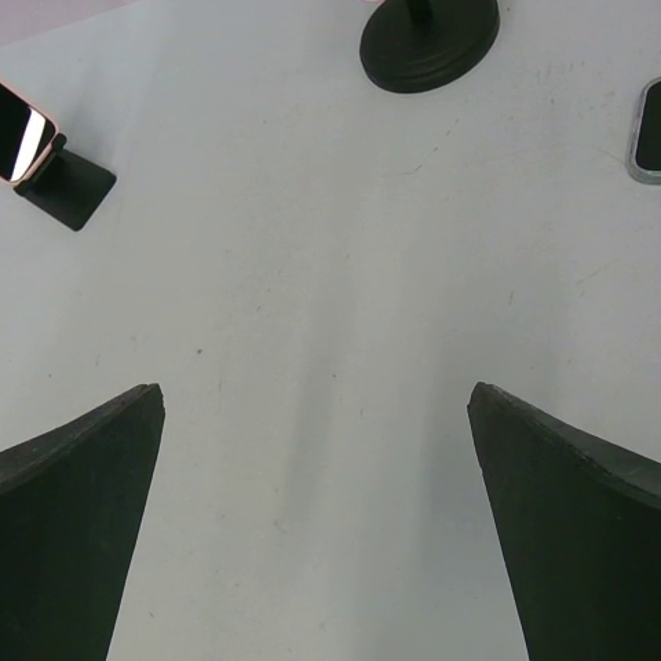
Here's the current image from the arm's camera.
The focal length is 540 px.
Compute the depth of the black stand located at <420, 44> in camera coordinates. [cm] Round it. Use a full sentence.

Along the camera's viewing axis, the black stand located at <420, 44> is 42 cm out.

Where's the black stand located at <420, 44> relative to the claw, left or right? Use a full sentence.

In this image, the black stand located at <420, 44> sits on the gripper's right.

